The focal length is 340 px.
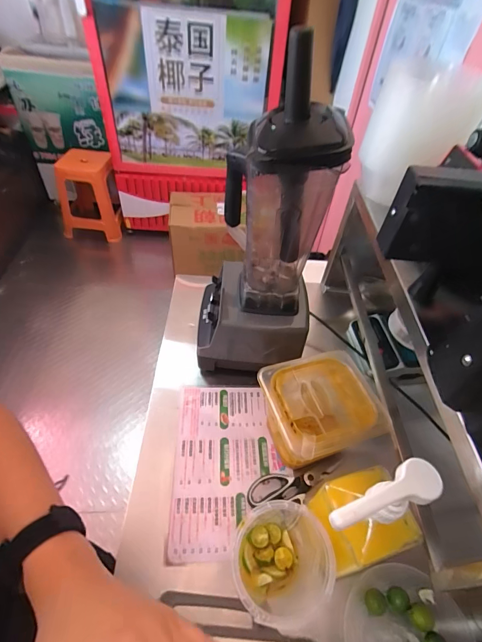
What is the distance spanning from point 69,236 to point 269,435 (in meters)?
2.112

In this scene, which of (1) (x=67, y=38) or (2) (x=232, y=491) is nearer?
(2) (x=232, y=491)

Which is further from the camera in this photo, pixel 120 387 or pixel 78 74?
pixel 78 74

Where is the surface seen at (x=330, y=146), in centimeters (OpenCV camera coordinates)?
(10.8, -21.2, 41.4)

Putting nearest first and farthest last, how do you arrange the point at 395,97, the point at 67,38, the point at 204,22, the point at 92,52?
1. the point at 395,97
2. the point at 204,22
3. the point at 92,52
4. the point at 67,38

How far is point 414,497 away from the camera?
32.9 cm

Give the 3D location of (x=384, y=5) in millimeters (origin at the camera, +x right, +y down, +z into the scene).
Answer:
(512, -1128, 1220)

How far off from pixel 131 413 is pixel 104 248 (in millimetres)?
1256

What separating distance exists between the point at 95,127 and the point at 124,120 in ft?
1.141

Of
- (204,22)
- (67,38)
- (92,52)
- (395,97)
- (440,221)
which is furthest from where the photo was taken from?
(67,38)

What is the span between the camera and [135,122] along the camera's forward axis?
1.804 m

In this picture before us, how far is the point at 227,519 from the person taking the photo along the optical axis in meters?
0.546

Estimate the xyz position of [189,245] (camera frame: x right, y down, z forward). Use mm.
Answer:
(-292, -426, 1938)

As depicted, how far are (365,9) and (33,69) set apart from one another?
168.8cm

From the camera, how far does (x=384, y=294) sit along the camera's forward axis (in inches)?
34.22

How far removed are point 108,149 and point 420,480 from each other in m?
2.340

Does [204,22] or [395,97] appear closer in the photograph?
[395,97]

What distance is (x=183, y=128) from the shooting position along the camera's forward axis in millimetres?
1802

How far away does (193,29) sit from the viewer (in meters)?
1.459

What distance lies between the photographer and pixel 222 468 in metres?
0.597

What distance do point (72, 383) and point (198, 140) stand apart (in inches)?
55.44

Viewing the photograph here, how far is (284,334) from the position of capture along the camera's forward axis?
637mm

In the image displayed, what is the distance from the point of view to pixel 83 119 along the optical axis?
1.994 meters
